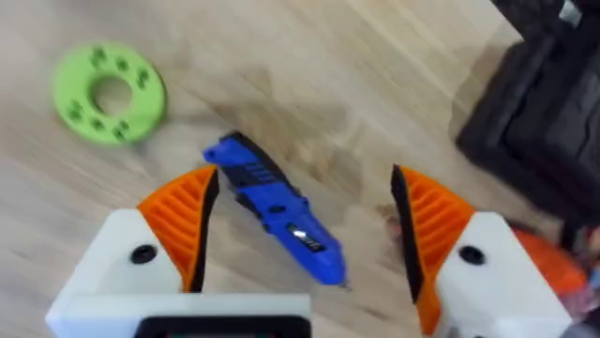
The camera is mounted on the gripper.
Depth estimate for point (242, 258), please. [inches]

15.1 inches

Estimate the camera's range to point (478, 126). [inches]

16.5 inches

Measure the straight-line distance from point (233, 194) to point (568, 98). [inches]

14.0 inches

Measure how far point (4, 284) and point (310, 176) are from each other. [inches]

12.4 inches

